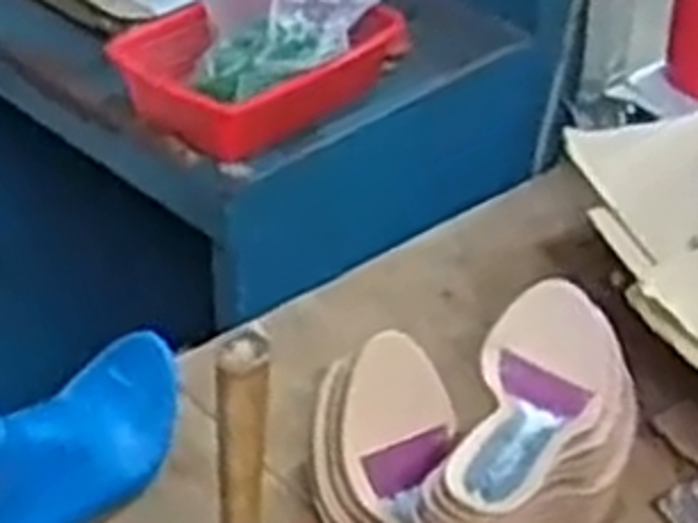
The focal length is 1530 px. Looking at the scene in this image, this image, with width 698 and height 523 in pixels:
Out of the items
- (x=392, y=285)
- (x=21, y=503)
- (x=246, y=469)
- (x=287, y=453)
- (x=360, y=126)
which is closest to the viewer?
(x=246, y=469)

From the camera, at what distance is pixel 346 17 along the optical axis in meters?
1.223

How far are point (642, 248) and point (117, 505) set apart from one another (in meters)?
0.419

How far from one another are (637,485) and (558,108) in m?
0.462

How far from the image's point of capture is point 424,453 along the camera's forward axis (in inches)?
39.16

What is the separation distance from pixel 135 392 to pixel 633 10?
0.652 metres

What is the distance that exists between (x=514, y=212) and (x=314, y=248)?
0.176 m

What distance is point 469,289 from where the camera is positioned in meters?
1.239

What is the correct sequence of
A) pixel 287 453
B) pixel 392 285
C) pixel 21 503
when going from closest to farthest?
pixel 21 503, pixel 287 453, pixel 392 285

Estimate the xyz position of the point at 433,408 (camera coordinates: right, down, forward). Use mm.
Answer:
(56, 97, 1017)

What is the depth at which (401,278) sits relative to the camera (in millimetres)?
1236

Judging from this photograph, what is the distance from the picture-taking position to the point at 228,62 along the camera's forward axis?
1.243m

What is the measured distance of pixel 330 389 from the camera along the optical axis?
0.999 meters

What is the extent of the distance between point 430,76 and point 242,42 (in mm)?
252

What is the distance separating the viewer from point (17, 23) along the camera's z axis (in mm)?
1380

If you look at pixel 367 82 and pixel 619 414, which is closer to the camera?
pixel 619 414

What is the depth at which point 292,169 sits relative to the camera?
1.306 m

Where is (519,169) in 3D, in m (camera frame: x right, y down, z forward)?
(0.171, -0.092, 1.523)

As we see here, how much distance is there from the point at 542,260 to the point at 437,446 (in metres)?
0.299

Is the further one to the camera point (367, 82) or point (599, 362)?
point (367, 82)

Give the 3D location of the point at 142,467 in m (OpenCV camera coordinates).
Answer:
(-0.132, 0.132, 1.010)

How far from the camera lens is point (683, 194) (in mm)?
1138

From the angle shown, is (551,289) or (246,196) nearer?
(551,289)
